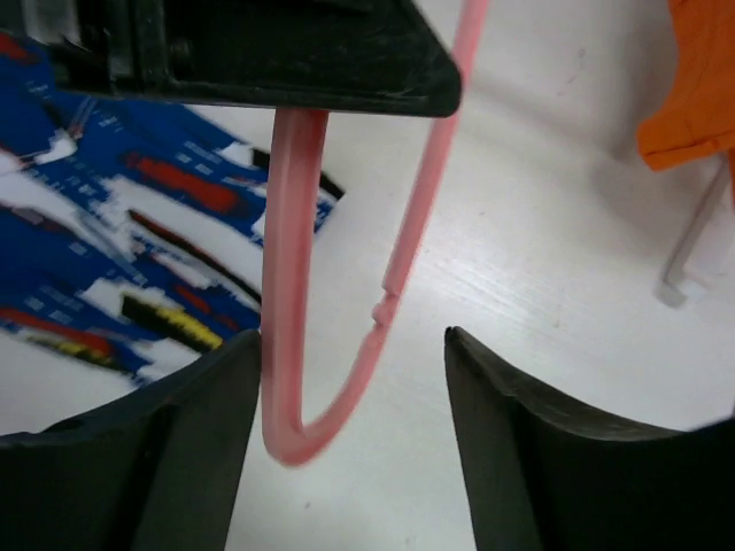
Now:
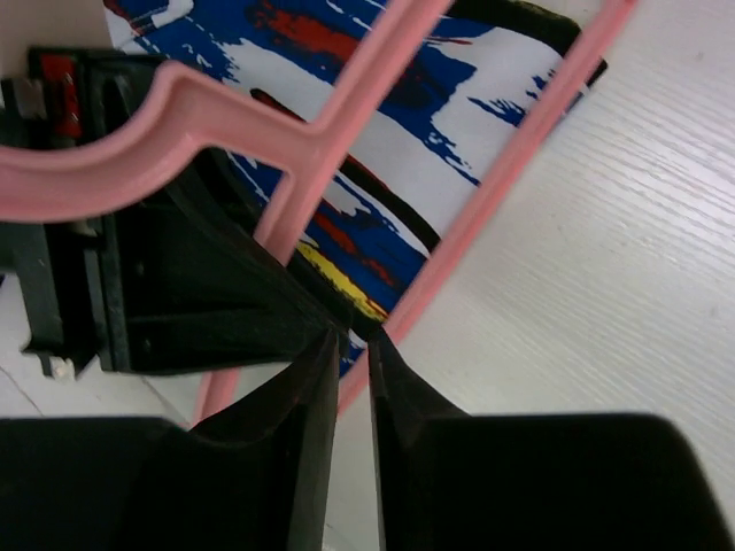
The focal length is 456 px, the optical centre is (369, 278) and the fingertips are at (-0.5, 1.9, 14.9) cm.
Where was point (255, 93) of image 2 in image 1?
[132, 212]
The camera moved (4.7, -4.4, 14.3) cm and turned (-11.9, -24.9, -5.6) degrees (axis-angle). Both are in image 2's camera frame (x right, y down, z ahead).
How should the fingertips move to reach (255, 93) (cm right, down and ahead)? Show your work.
Same point in image 1: (132, 212)
Lens distortion: small
Without the rotation = (132, 212) rotated by (11.9, 24.9, 5.6) degrees = (354, 111)
Shift in x = 354 - 255 = 99 px
Pixels from centre = 354 - 369 = -15 px
Depth = (focal length * move right - pixels from centre * move ahead) / shift = (456 * 4.7 - (-15) * 14.3) / 99 = (2143.2 - (-214.5)) / 99 = 2357.7 / 99 = 23.8 cm
Right of the camera = (x - centre x) * depth / focal length = (255 - 369) * 23.8 / 456 = -6.0 cm
Down from the camera = (y - centre y) * depth / focal length = (93 - 278) * 23.8 / 456 = -9.7 cm
From the fingertips = (right, down, depth) - fingertips = (-6.0, -9.7, 23.8) - (-0.5, 1.9, 14.9) = (-5.5, -11.6, 8.9) cm
Between the fingers? no
